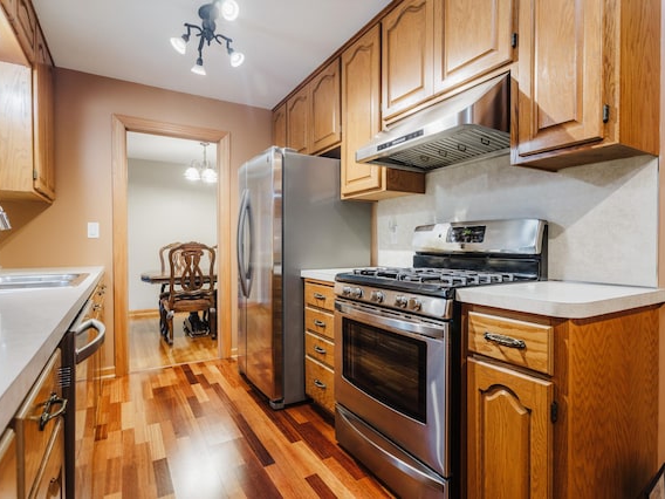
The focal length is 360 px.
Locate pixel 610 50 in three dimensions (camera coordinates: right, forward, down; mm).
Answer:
(918, 1230, -656)

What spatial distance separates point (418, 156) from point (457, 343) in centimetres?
110

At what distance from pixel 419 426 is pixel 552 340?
0.63 m

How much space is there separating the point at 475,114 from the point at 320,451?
1.74m

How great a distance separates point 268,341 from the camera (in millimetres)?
2432

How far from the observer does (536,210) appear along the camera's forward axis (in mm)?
1720

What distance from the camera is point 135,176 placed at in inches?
209

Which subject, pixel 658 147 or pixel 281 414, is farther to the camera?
pixel 281 414

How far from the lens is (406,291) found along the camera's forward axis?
1.48 metres

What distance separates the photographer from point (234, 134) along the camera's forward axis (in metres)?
3.37

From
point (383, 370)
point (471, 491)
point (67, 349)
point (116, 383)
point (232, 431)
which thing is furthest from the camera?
point (116, 383)

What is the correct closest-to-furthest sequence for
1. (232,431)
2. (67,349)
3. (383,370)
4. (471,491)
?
(67,349), (471,491), (383,370), (232,431)

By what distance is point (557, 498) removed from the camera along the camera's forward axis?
1.09 metres

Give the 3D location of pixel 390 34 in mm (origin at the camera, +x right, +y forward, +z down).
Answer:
(325, 2061, -1212)

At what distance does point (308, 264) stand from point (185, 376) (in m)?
1.45

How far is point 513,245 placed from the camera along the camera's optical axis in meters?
1.71

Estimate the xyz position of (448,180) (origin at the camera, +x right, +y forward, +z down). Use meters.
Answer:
(0.69, 2.17, -0.41)

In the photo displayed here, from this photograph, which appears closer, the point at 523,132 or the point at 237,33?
the point at 523,132

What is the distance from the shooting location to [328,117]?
2633mm

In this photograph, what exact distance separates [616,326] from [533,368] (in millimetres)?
326

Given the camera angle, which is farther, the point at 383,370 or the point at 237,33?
the point at 237,33

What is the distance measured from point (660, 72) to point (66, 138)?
3.54 m

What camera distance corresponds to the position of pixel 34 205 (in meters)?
2.65
